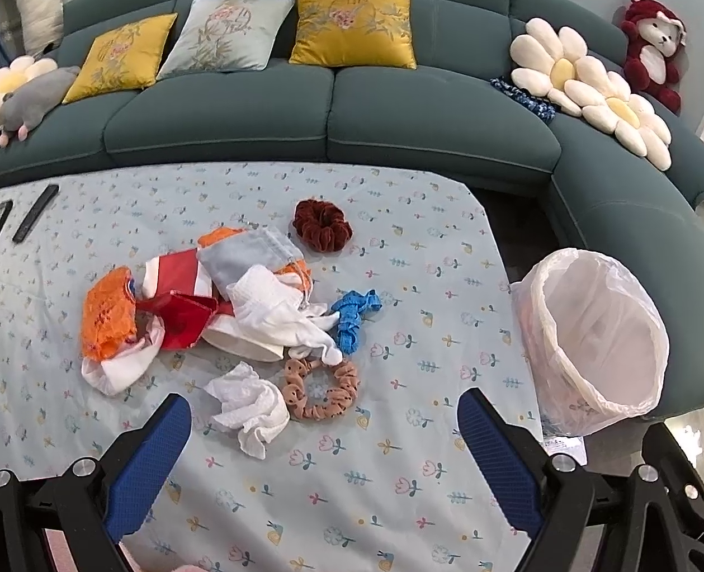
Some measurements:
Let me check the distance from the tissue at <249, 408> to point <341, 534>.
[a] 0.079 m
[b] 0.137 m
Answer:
b
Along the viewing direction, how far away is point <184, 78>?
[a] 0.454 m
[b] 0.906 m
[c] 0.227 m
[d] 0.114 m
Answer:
b
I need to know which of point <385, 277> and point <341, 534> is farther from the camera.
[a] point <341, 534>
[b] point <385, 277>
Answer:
b
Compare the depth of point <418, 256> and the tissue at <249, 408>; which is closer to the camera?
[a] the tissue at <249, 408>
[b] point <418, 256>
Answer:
a
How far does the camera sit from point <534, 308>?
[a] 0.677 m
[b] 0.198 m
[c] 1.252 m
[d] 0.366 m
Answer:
d
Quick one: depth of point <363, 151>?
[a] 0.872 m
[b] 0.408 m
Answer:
a
